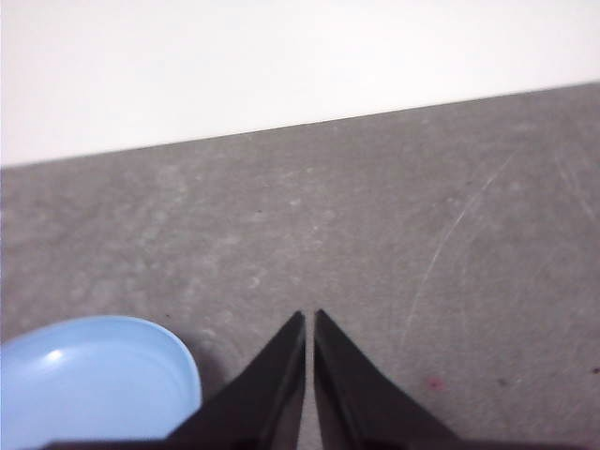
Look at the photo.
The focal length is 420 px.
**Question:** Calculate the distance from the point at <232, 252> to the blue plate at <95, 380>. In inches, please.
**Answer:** 6.3

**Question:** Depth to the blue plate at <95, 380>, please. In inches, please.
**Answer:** 11.4

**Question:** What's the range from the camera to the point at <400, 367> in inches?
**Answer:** 10.5

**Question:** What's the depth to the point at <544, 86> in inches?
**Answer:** 25.5

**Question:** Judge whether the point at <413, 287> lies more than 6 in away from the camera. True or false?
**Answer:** True

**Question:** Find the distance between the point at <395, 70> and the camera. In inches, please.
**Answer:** 25.1

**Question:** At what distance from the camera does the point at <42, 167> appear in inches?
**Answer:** 28.1

